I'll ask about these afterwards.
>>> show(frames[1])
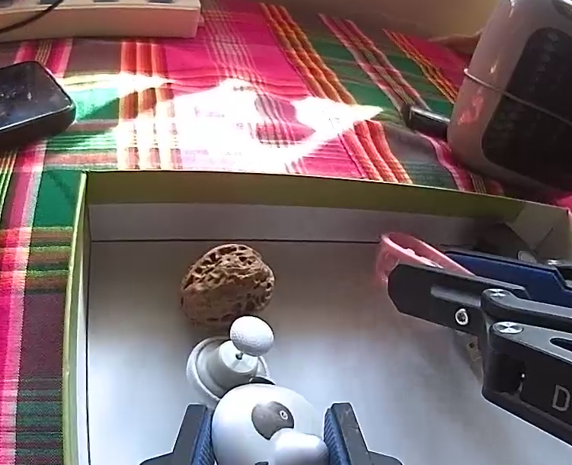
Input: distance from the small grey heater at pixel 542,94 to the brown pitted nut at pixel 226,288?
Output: 8.9 inches
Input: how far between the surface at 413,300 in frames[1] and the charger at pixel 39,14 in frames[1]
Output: 11.9 inches
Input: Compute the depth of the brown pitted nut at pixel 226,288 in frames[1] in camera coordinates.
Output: 5.5 inches
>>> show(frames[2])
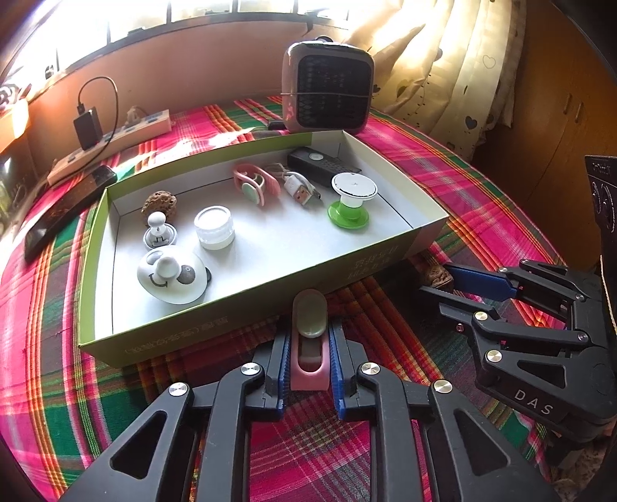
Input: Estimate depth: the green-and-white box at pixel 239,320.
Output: 4.5 inches
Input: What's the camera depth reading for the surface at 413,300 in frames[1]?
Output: 6.2 inches
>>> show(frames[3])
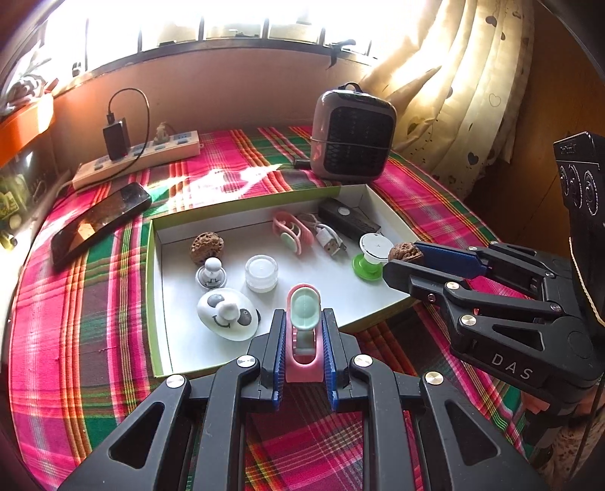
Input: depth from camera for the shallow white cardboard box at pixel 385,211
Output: 9.6 inches
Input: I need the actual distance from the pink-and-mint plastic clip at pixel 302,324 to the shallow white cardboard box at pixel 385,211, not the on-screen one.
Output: 7.3 inches
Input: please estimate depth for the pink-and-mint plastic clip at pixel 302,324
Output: 4.1 inches
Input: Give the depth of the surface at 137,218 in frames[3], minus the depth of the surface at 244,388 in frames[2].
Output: 6.2 inches
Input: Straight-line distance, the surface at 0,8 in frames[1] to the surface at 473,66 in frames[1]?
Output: 12.6 inches
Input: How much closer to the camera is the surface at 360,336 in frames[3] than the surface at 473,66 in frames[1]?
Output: 3.4 inches
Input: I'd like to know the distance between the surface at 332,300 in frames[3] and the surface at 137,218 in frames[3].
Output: 9.5 inches
